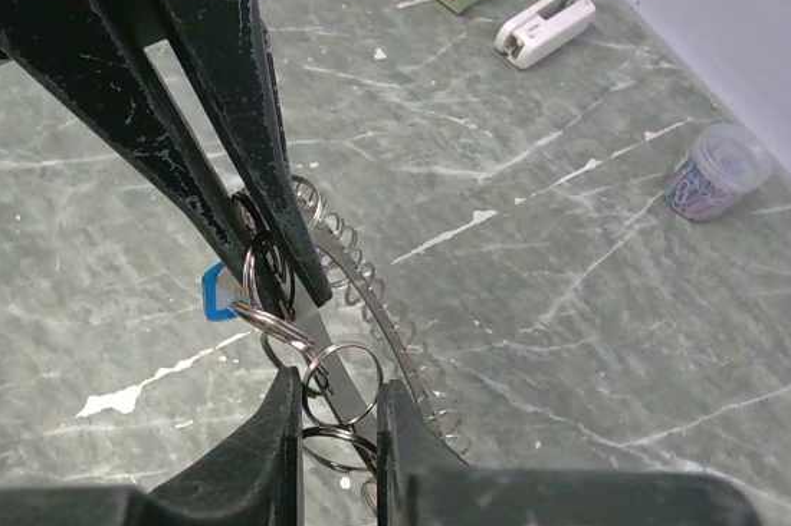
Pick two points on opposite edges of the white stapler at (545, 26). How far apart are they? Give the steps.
Real size ≈ 4.3 cm
Endpoints: (532, 6), (559, 46)
Size in the image = √((559 - 532)² + (46 - 6)²) = 48 px
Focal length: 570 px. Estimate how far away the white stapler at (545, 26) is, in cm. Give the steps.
Depth = focal length × real size / size in the image = 570 × 4.3 / 48 = 51.1 cm
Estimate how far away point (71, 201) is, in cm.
39.5
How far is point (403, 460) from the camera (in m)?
0.086
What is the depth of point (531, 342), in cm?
40.6
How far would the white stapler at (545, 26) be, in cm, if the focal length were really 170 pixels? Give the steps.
Depth = focal length × real size / size in the image = 170 × 4.3 / 48 = 15.2 cm
